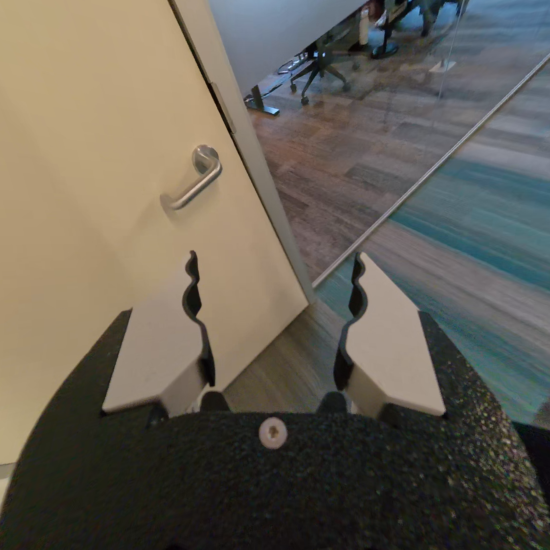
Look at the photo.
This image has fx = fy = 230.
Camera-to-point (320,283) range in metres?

1.235 metres.

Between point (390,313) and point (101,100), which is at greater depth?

Point (101,100).

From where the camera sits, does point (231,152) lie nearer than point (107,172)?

No.

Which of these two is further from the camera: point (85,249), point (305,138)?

Point (305,138).

